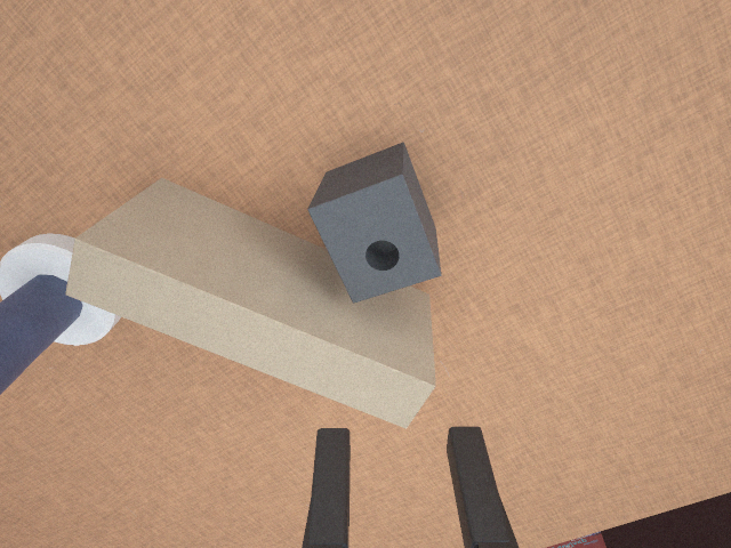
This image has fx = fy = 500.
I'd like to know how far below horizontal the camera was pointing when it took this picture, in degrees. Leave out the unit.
61
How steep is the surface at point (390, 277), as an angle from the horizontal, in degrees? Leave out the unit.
0
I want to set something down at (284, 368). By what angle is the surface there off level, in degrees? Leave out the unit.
0
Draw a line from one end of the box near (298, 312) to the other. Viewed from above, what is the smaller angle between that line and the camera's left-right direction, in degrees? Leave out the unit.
24
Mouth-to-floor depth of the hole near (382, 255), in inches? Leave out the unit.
1
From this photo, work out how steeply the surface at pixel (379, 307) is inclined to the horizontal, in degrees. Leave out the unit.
90
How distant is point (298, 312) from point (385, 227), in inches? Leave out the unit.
3
